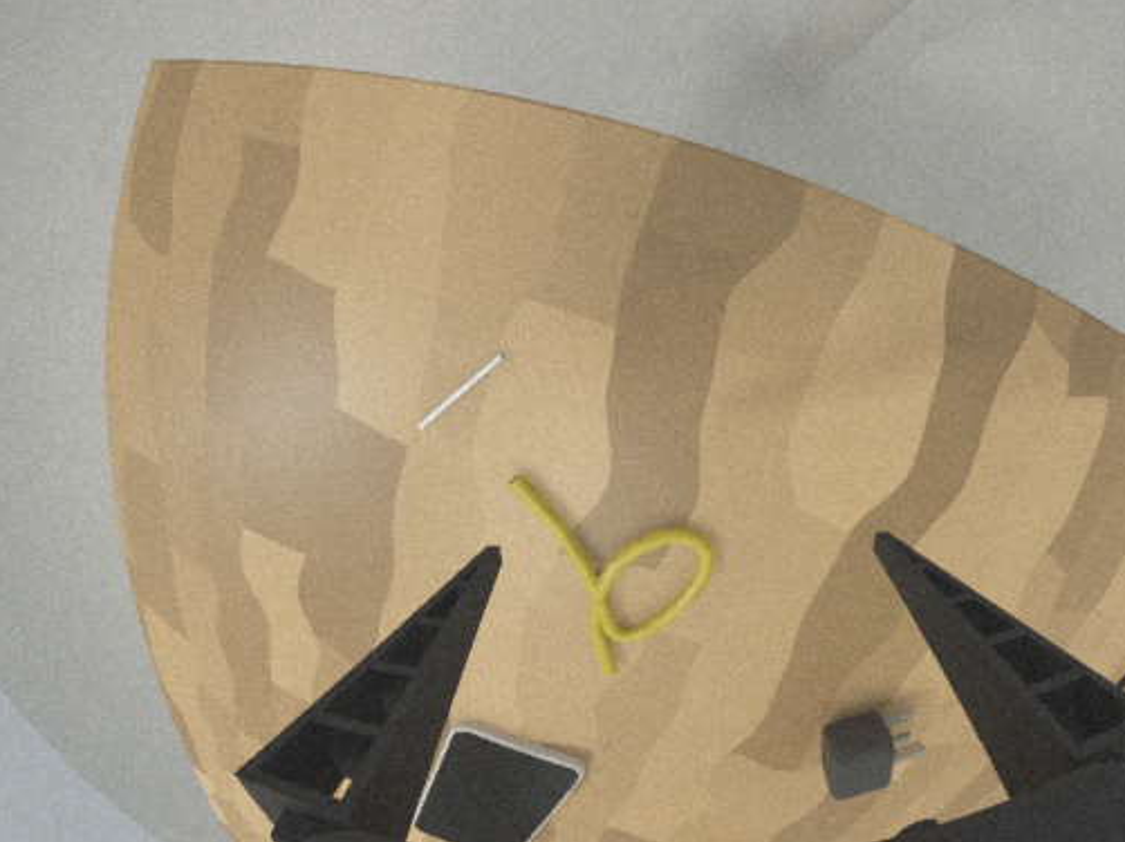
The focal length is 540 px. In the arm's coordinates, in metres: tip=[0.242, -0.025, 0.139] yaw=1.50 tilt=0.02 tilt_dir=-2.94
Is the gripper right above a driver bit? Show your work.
Driver bit: at (462, 390)
Going straight down, the gripper lands at: (678, 457)
Error right in the picture ≈ -0.076 m
Error up in the picture ≈ 0.028 m
Picture right, in the arm's axes = (cos(yaw), sin(yaw)) = (cos(1.50), sin(1.50)) = (0.071, 0.997)
Picture up, in the arm's axes = (-sin(yaw), cos(yaw)) = (-0.997, 0.071)
Move = error right · picture right + error up · picture up = -0.076 · (0.071, 0.997) + 0.028 · (-0.997, 0.071) = (-0.033, -0.074) m
Target = tip + move = (0.242, -0.025) + (-0.033, -0.074) = (0.209, -0.099) m
Distance to move = √((-0.033)² + (-0.074)²) = 0.081 m
Lined up (within 0.02 m)? 0.081 ≥ 0.02, so no
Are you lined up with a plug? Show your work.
Plug: at (866, 751)
Going straight down, the gripper lands at: (678, 457)
Error right in the picture ≈ 0.087 m
Error up in the picture ≈ -0.145 m
Picture right, in the arm's axes = (cos(yaw), sin(yaw)) = (cos(1.50), sin(1.50)) = (0.071, 0.997)
Picture up, in the arm's axes = (-sin(yaw), cos(yaw)) = (-0.997, 0.071)
Move = error right · picture right + error up · picture up = 0.087 · (0.071, 0.997) + (-0.145) · (-0.997, 0.071) = (0.151, 0.076) m
Target = tip + move = (0.242, -0.025) + (0.151, 0.076) = (0.393, 0.051) m
Distance to move = √(0.151² + 0.076²) = 0.169 m
Lined up (within 0.02 m)? 0.169 ≥ 0.02, so no
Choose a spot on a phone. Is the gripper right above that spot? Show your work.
Phone: at (494, 789)
Going straight down, the gripper lands at: (678, 457)
Error right in the picture ≈ -0.099 m
Error up in the picture ≈ -0.201 m
Picture right, in the arm's axes = (cos(yaw), sin(yaw)) = (cos(1.50), sin(1.50)) = (0.071, 0.997)
Picture up, in the arm's axes = (-sin(yaw), cos(yaw)) = (-0.997, 0.071)
Move = error right · picture right + error up · picture up = -0.099 · (0.071, 0.997) + (-0.201) · (-0.997, 0.071) = (0.193, -0.113) m
Target = tip + move = (0.242, -0.025) + (0.193, -0.113) = (0.435, -0.138) m
Distance to move = √(0.193² + (-0.113)²) = 0.224 m
Lined up (within 0.02 m)? 0.224 ≥ 0.02, so no
